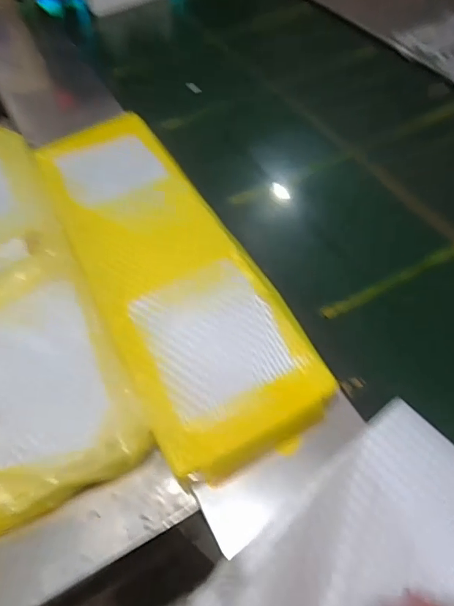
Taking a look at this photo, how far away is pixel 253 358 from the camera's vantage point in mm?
703

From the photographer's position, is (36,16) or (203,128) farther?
(36,16)

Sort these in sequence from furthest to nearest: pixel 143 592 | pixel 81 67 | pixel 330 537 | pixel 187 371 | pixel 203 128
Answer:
pixel 81 67 → pixel 203 128 → pixel 143 592 → pixel 187 371 → pixel 330 537

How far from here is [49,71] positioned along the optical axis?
211.2cm

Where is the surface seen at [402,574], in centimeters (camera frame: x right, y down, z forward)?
(21.1, 32.6, 55.0)

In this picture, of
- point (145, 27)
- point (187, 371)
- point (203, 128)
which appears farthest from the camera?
point (145, 27)

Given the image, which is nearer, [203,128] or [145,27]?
[203,128]

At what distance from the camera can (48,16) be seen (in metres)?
1.914

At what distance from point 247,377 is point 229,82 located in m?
1.141

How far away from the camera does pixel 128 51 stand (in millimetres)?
1816

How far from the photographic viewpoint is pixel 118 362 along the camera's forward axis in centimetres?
73.2

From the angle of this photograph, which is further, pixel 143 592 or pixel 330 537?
pixel 143 592

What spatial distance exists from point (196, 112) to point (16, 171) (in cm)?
58.4

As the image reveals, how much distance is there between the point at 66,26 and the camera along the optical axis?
77.14 inches

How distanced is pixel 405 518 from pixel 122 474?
38.9 cm

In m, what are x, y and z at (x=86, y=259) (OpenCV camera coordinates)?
(-0.250, -0.078, 0.813)

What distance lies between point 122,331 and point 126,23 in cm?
152.1

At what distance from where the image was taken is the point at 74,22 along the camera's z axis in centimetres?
196.2

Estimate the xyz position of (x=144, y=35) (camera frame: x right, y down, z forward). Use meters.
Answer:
(-0.322, -1.040, 1.777)

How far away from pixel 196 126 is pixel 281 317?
0.915 m

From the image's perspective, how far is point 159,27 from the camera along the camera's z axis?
5.751 feet

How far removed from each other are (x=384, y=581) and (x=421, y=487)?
131 millimetres

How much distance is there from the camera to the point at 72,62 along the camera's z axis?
6.738 feet
